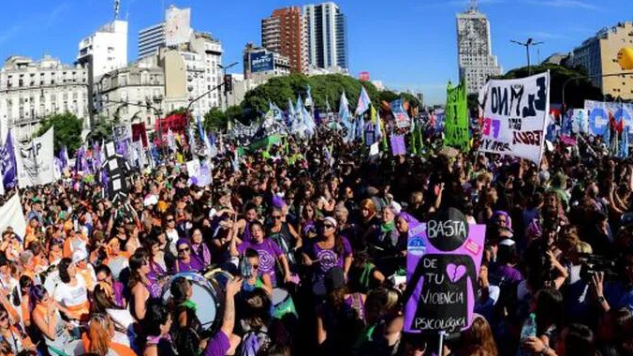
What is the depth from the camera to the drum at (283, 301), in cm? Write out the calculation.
Edges: (281, 287), (281, 318)
Actual size across the line of sight ~ 29.7 cm
Size in pixels = 318 - 287 = 31 px
Focal length ~ 600 px
Distance from the camera = focal length * actual size / size in pixels = 600 * 29.7 / 31 = 574.8 cm
